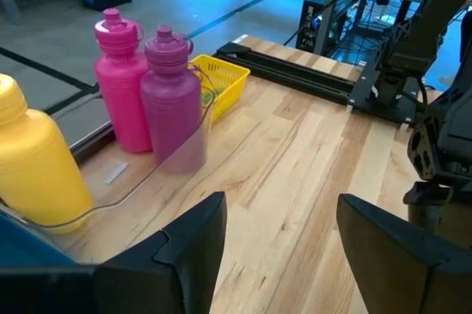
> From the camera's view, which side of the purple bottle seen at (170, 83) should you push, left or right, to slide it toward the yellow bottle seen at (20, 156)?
right
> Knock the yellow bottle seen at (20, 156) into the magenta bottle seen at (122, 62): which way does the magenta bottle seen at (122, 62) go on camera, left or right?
right
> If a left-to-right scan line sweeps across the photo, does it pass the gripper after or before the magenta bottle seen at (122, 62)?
after
